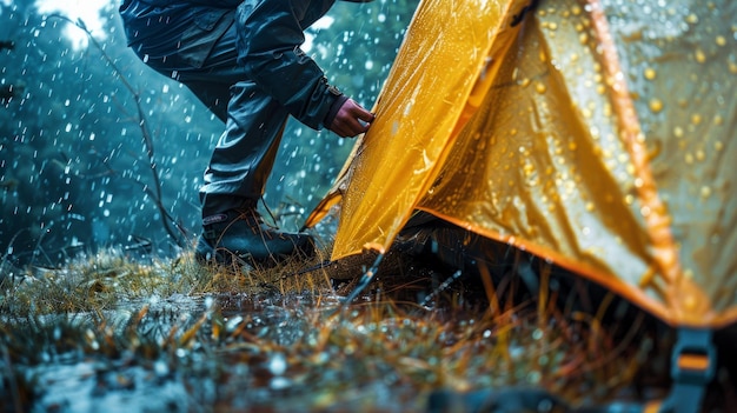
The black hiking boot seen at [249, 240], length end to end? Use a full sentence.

The overall length of the black hiking boot seen at [249, 240] works out to 0.29 meters.

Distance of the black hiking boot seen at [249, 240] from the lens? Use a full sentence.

Seen from the camera, the black hiking boot seen at [249, 240] lies at a depth of 2.38 meters.

